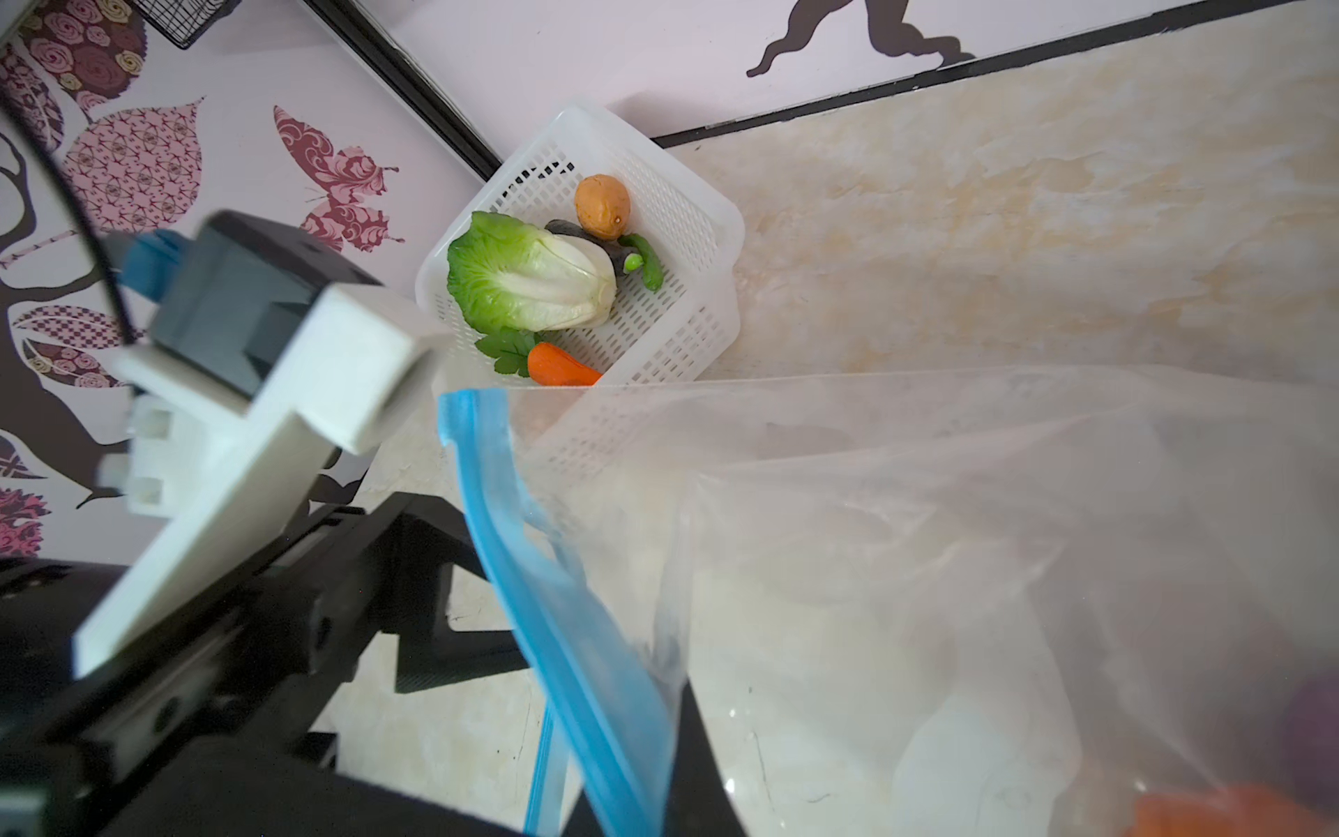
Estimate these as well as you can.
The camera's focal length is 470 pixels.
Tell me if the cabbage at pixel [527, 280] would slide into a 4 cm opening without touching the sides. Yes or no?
No

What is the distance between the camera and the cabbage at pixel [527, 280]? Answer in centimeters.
It's 41.8 cm away.

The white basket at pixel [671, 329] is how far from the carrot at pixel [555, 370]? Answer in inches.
That's roughly 5.8 in.

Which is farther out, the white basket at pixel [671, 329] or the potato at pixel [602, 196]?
the potato

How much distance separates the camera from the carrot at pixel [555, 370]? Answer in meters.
Depth: 0.431 m.

